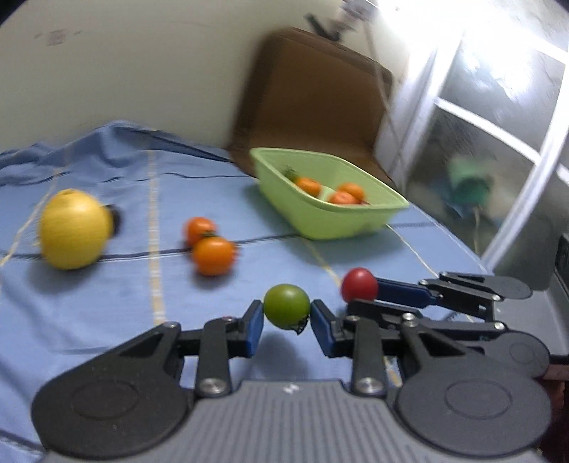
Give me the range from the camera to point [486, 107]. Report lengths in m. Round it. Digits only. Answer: 0.43
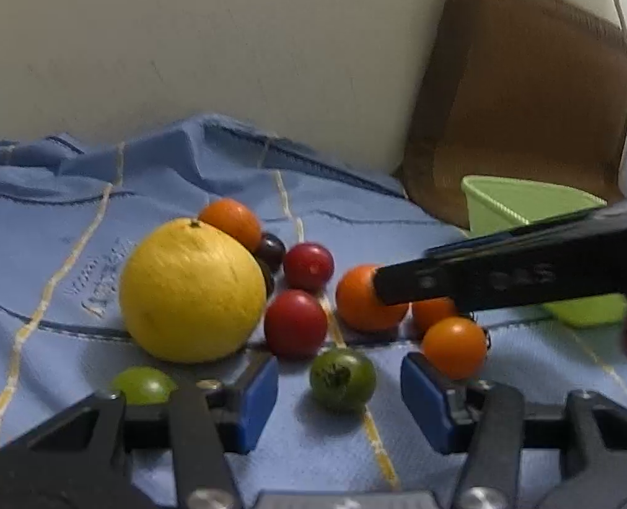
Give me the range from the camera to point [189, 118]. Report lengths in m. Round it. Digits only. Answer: 0.43
